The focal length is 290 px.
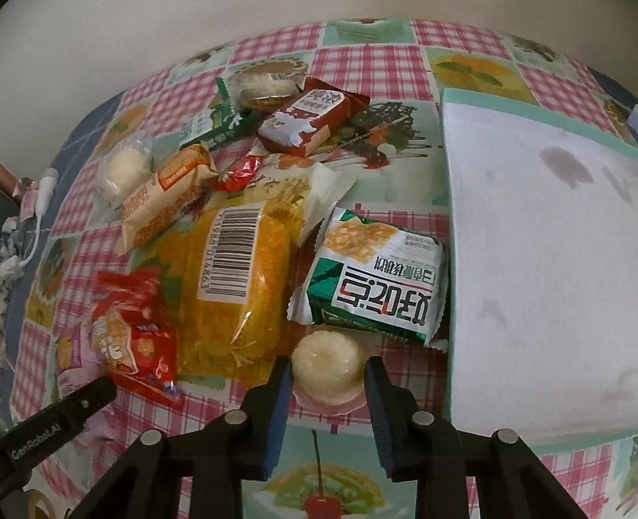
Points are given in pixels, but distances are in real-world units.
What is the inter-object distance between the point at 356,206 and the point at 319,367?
107 millimetres

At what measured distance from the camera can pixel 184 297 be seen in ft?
0.412

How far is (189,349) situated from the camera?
0.127 metres

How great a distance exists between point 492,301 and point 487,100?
0.157m

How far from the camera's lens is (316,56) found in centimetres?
27.8

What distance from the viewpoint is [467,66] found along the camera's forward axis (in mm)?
230

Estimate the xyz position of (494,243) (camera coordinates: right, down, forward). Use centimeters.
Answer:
(10.3, -1.1, 14.5)

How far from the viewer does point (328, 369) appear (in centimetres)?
10.5

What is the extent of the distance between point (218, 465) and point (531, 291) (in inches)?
6.58

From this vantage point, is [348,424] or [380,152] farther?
[380,152]

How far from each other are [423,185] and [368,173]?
0.038 meters

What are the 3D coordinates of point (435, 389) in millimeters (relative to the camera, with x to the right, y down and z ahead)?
(58, 64, 123)

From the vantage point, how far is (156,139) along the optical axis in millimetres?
282

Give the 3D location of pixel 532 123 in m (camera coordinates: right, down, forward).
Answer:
(0.173, -0.119, 0.167)

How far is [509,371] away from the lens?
11.5cm

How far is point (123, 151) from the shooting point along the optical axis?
0.218m

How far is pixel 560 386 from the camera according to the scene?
0.335 feet

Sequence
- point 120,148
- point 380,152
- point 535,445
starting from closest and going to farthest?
point 535,445 → point 380,152 → point 120,148

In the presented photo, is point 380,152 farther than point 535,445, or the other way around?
point 380,152

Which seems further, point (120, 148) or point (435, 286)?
point (120, 148)

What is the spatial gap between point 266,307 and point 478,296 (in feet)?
0.359

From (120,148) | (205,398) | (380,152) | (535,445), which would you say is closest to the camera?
(535,445)

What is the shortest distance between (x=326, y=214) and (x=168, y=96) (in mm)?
360
